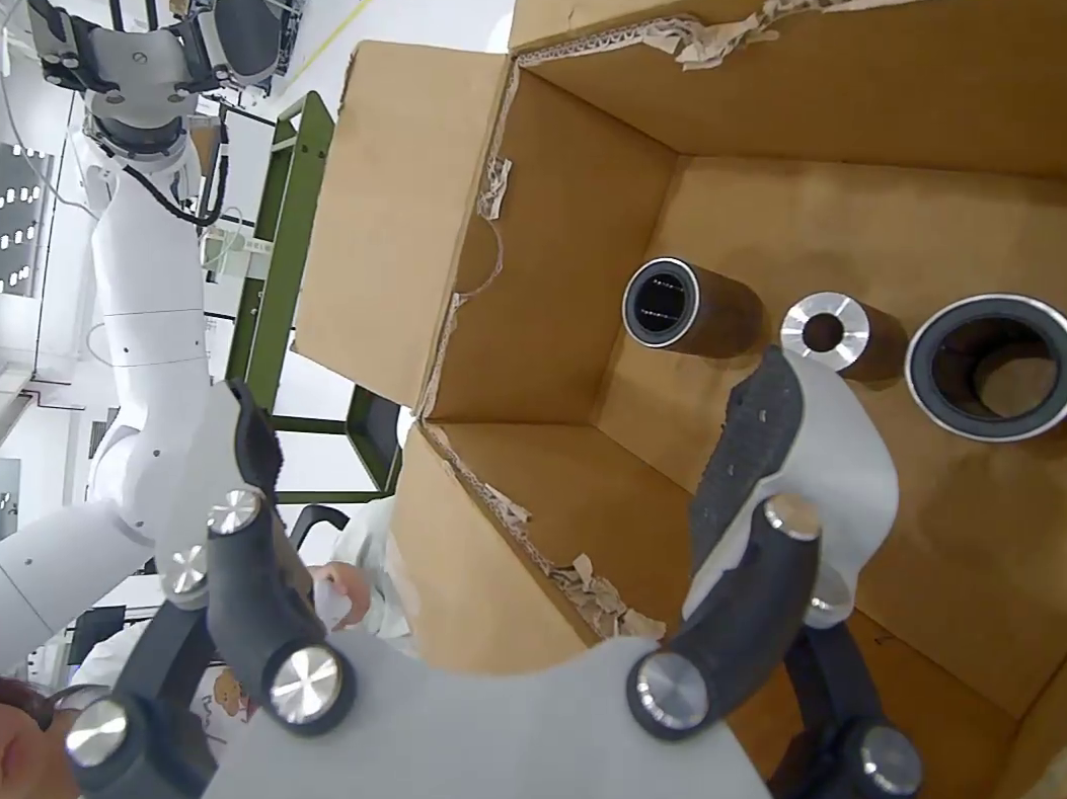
- Would pulling the box near <888, 74> to the right bring it closer to the centre of the photo?
- no
- In a list sorted by decreasing x-coordinate, would an object exactly at the image centre come before or after the dark hollow metal cylinder near <694, 301>?
- after
- Suppose another picture is butted against this photo's left edge. Is the box near <888, 74> nearer that shared border than the opposite edge?
- no
- If the dark hollow metal cylinder near <694, 301> were slid straight up to the top edge of the photo, would it still be in the right half?
- yes
